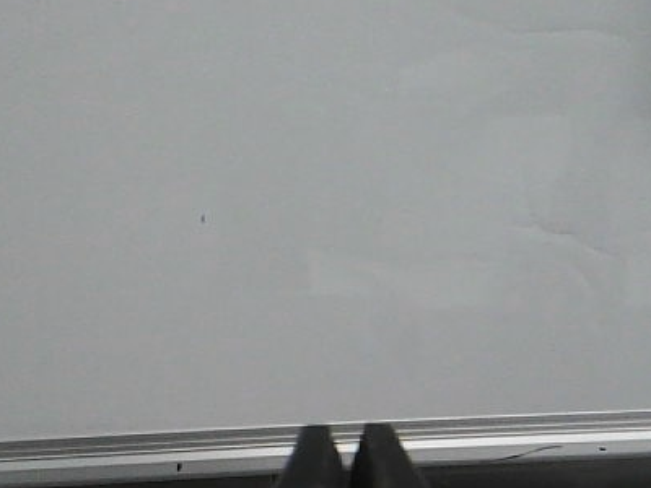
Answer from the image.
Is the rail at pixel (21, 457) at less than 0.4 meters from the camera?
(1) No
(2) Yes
2

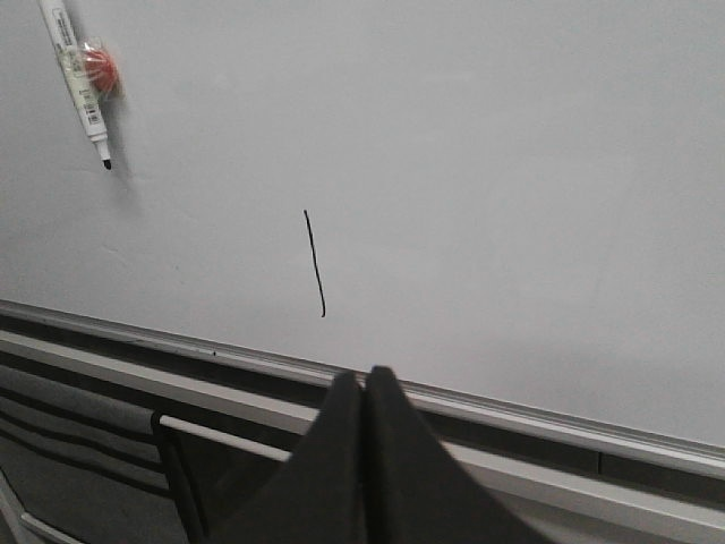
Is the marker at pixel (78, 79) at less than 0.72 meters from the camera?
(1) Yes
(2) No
1

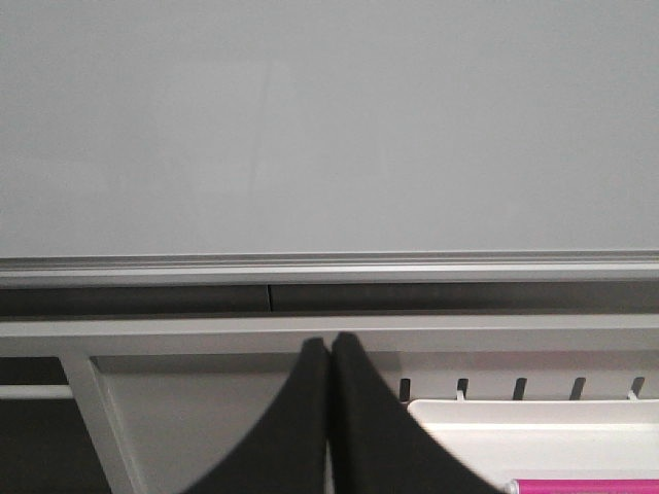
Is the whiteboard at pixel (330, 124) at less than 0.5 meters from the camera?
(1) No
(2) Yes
2

